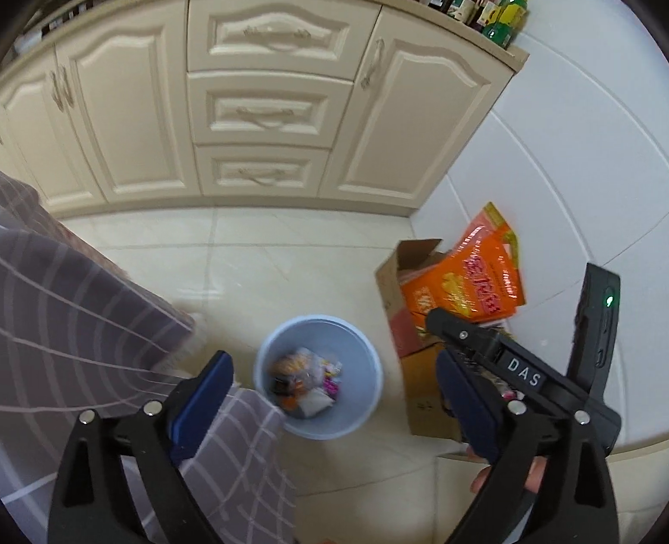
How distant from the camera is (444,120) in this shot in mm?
638

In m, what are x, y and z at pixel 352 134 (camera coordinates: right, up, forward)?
(0.052, 0.389, 0.682)

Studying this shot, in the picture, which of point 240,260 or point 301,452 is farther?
point 240,260

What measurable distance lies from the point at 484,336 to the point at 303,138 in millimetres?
705

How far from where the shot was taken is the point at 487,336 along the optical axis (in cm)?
12.2

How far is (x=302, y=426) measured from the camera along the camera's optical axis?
0.475 meters

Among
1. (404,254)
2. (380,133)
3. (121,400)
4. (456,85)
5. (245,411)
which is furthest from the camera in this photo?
(404,254)

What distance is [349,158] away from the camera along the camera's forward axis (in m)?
0.766

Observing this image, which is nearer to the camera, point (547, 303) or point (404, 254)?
point (547, 303)

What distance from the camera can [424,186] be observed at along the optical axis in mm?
903

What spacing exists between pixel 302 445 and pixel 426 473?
42.6 centimetres

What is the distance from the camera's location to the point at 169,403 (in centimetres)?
6.7

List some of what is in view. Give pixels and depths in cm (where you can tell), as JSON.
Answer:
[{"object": "bin", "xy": [365, 362], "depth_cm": 54.4}, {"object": "white tiled wall", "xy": [568, 142]}, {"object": "trash", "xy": [307, 378], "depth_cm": 63.3}, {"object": "cream tiled floor", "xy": [288, 258], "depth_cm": 87.4}, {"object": "grey checked cloth", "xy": [72, 318]}]

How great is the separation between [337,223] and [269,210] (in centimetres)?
25.9

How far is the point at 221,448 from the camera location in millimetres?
136

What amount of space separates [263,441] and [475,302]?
616 millimetres

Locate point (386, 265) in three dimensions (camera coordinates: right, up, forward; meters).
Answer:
(0.161, 0.021, 0.821)

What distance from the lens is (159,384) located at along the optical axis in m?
0.195
